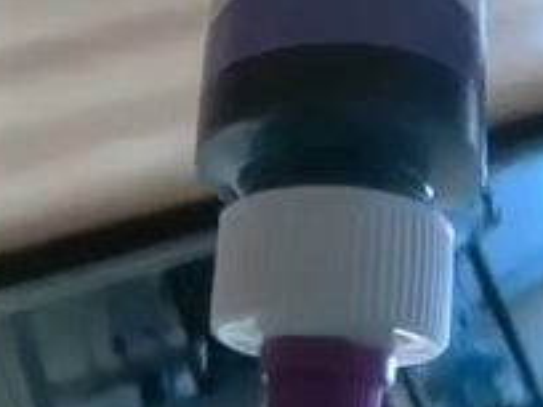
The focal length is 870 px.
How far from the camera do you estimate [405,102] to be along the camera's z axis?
9.5 cm

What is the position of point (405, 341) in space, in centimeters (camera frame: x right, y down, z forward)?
(1.4, 1.5, 9.2)

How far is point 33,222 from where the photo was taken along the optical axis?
1.148 feet

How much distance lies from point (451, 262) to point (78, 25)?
0.577 feet

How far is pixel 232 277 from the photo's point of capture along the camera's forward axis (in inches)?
3.74

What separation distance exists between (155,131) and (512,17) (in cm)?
14.3

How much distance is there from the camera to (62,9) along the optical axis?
0.24m

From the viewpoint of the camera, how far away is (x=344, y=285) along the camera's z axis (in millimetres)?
90

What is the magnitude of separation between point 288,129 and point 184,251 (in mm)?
297

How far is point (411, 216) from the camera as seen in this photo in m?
0.10

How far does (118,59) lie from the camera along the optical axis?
0.891ft

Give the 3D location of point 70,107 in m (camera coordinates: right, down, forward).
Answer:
(-0.066, -0.031, 0.284)

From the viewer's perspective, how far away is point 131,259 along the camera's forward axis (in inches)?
14.95

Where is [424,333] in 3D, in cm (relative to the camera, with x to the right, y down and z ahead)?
(1.6, 1.4, 9.2)

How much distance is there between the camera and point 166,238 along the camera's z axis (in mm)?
384
